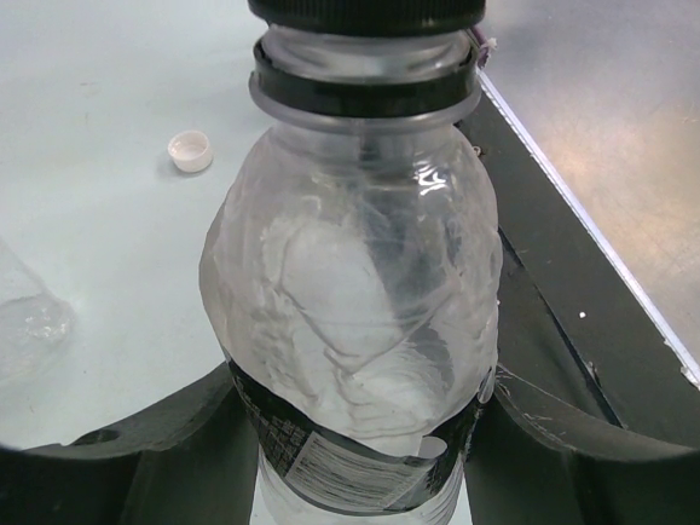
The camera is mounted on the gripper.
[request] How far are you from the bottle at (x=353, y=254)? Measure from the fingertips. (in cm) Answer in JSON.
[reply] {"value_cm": 8.3}
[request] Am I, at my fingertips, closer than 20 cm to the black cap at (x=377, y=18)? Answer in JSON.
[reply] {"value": true}
